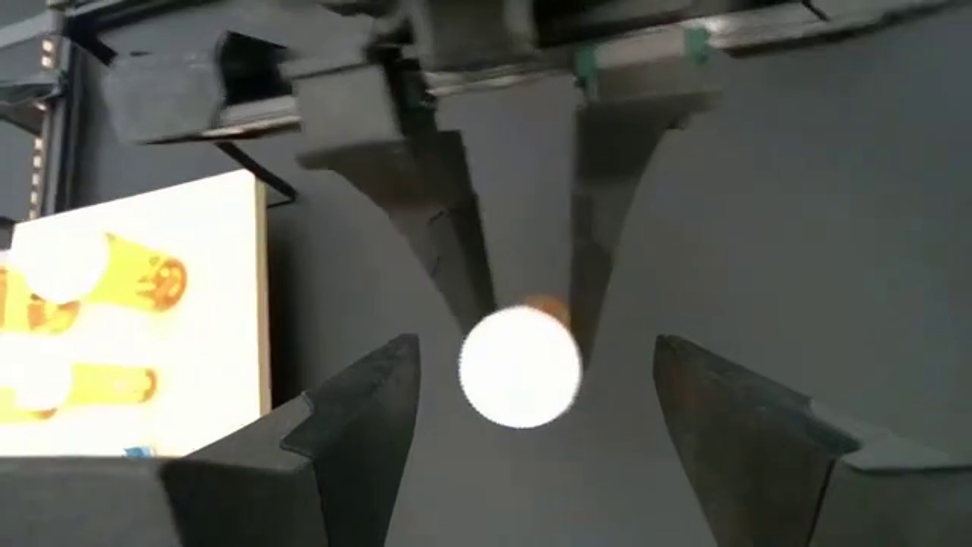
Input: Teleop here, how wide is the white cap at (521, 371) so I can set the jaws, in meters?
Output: 0.026 meters
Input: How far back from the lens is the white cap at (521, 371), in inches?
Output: 4.1 inches
